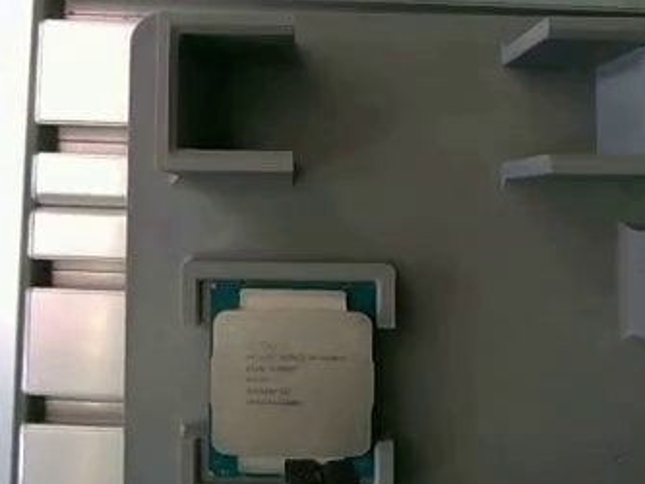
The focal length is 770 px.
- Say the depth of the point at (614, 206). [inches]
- 8.9 inches
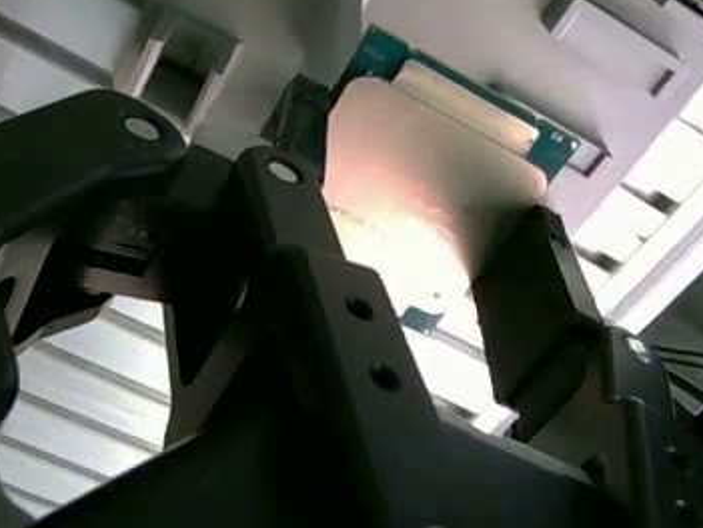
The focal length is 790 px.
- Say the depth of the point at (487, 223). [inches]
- 6.0 inches
